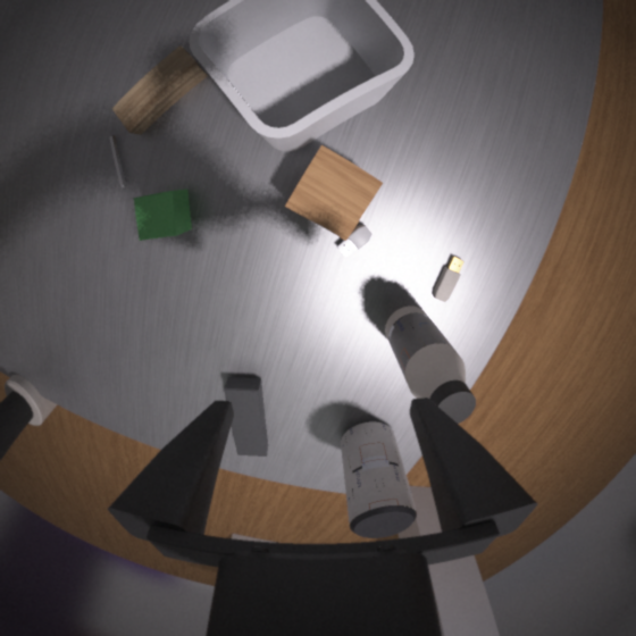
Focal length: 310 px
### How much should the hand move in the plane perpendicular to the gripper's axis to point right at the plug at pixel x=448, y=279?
Right: 11.6 centimeters; up: 1.5 centimeters.

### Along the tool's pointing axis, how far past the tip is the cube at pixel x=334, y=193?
Approximately 10.4 centimeters.

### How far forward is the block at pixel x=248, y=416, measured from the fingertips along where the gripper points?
Approximately 12.6 centimeters.

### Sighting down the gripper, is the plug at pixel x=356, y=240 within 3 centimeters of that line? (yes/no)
No.

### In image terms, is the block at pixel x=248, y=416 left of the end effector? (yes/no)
Yes.

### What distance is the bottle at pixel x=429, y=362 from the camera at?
Approximately 20.3 centimeters.

